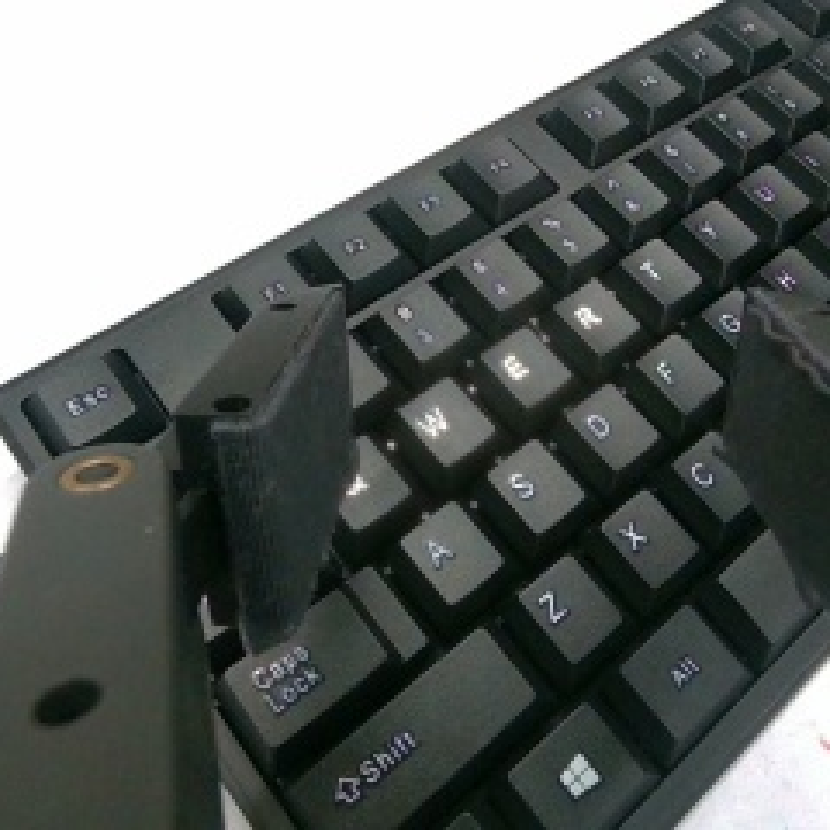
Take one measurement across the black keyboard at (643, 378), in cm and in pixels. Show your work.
Physical size ≈ 13.2 cm
Opposite edges: (504, 119), (805, 680)
Size in pixels = √((805 − 504)² + (680 − 119)²) = 637 px
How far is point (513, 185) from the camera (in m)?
0.16
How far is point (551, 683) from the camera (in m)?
0.12
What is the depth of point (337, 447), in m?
0.10
